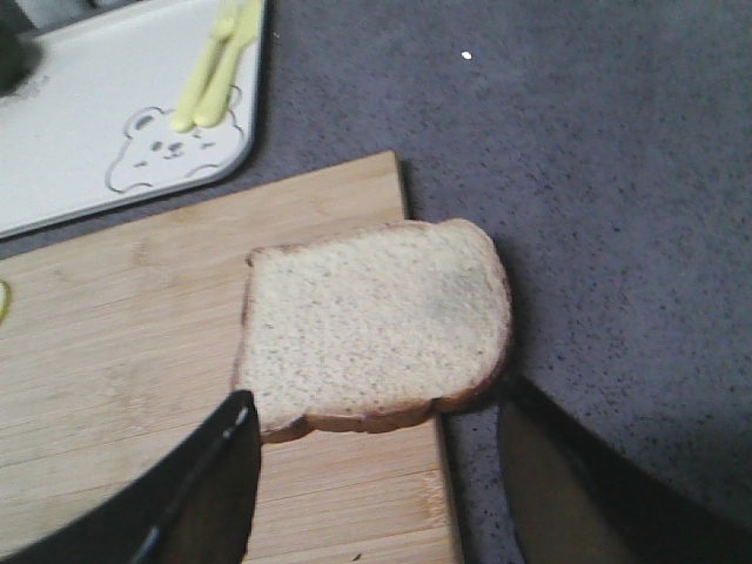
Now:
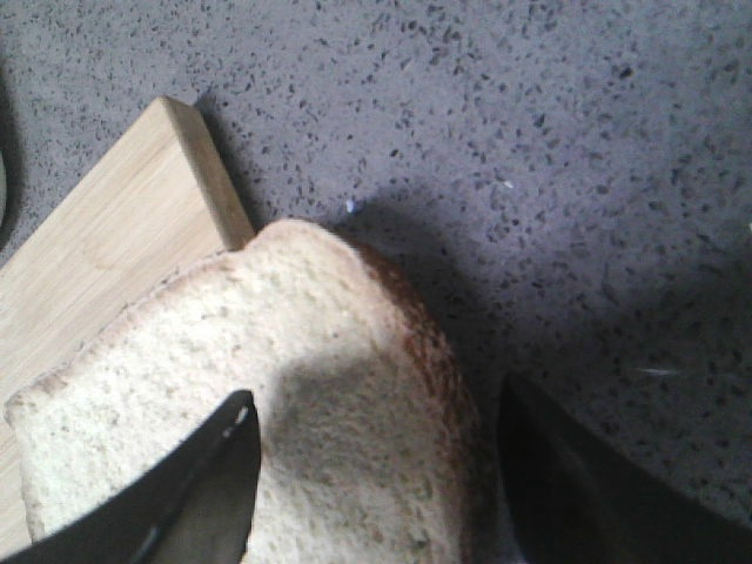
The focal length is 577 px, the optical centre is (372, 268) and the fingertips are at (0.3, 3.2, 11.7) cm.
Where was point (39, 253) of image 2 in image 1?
[278, 192]
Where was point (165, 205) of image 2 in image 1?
[376, 197]
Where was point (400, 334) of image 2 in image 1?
[501, 275]
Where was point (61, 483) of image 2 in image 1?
[276, 294]
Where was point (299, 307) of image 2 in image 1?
[455, 254]
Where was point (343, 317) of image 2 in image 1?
[475, 263]
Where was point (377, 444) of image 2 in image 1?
[474, 313]
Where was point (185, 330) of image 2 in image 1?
[388, 246]
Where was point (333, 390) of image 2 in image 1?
[459, 289]
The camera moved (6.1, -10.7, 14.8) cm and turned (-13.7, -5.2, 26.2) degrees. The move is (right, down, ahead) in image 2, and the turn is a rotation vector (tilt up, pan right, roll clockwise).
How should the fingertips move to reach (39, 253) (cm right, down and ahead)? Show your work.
In image 1: (278, 192)
Lens distortion: small
With the camera's turn undone = (278, 192) rotated by (13.7, 5.2, -26.2) degrees = (269, 92)
Disparity in x = 269 − 39 = 230 px
Pixels from centre = 269 − 372 = -103 px
Depth = (focal length × move right − pixels from centre × move ahead) ÷ disparity = (577 × 6.1 − (-103) × 14.8) ÷ 230 = (3519.7 − (-1524.4)) ÷ 230 = 5044.1 ÷ 230 = 21.9 cm
Right of the camera = (x − centre x) × depth ÷ focal length = (39 − 372) × 21.9 ÷ 577 = -12.6 cm
Down from the camera = (y − centre y) × depth ÷ focal length = (253 − 268) × 21.9 ÷ 577 = -0.6 cm
Offset = (right, down, depth) − fingertips = (-12.6, -0.6, 21.9) − (0.3, 3.2, 11.7) = (-12.9, -3.8, 10.2) cm
Between the fingers? no
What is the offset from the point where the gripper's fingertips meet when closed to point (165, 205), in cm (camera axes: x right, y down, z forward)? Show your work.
In image 1: (376, 197)
Lens distortion: small
With the camera's turn undone = (376, 197) rotated by (13.7, 5.2, -26.2) degrees = (362, 48)
Disparity in x = 362 − 165 = 197 px
Pixels from centre = 362 − 372 = -10 px
Depth = (focal length × move right − pixels from centre × move ahead) ÷ disparity = (577 × 6.1 − (-10) × 14.8) ÷ 197 = (3519.7 − (-148)) ÷ 197 = 3667.7 ÷ 197 = 18.6 cm
Right of the camera = (x − centre x) × depth ÷ focal length = (165 − 372) × 18.6 ÷ 577 = -6.7 cm
Down from the camera = (y − centre y) × depth ÷ focal length = (205 − 268) × 18.6 ÷ 577 = -2.0 cm
Offset = (right, down, depth) − fingertips = (-6.7, -2.0, 18.6) − (0.3, 3.2, 11.7) = (-7.0, -5.2, 6.9) cm
Between the fingers? no
